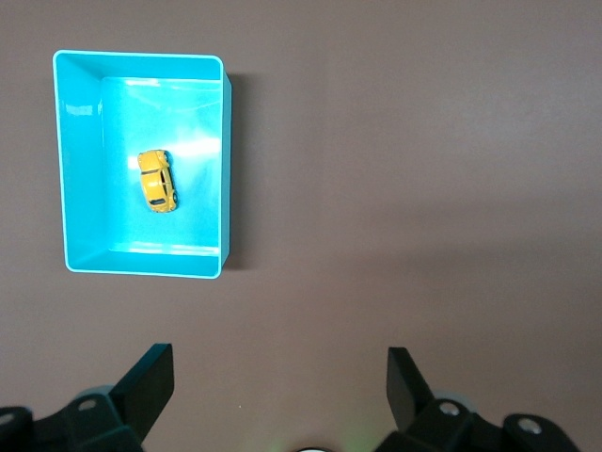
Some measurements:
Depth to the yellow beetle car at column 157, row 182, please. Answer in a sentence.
The yellow beetle car at column 157, row 182 sits about 59.5cm away.
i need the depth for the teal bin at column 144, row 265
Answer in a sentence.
Its depth is about 59.1cm.
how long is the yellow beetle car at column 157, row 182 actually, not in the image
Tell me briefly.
About 10.2cm, I think.
